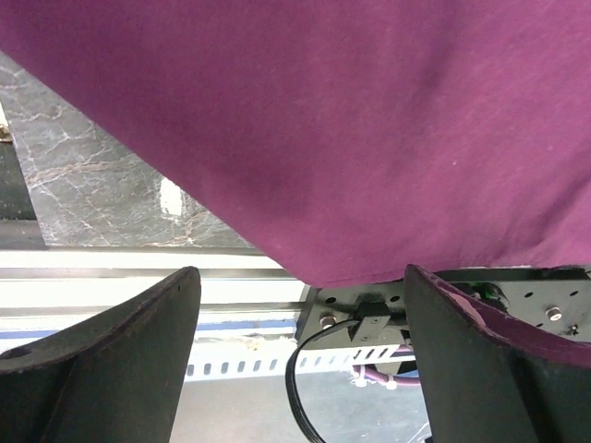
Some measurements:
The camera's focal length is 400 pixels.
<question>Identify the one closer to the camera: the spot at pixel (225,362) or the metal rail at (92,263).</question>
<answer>The metal rail at (92,263).</answer>
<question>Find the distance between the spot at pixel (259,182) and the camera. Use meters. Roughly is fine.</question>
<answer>It's roughly 0.16 meters from the lens.</answer>
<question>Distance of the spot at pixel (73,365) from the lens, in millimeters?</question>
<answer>Depth: 68 millimeters.</answer>
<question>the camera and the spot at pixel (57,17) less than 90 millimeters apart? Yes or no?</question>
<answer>no</answer>
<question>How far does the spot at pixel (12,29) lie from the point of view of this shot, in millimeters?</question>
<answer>The depth is 109 millimeters.</answer>
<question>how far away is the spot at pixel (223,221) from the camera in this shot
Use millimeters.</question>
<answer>It's about 167 millimeters away.</answer>
